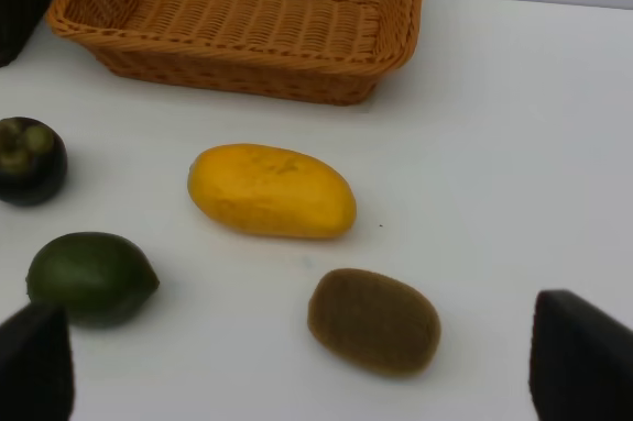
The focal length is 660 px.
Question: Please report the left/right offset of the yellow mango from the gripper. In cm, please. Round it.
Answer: 2cm to the left

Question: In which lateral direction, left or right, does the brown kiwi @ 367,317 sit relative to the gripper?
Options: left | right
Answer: right

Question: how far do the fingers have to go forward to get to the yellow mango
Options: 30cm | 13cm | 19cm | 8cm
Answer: 30cm

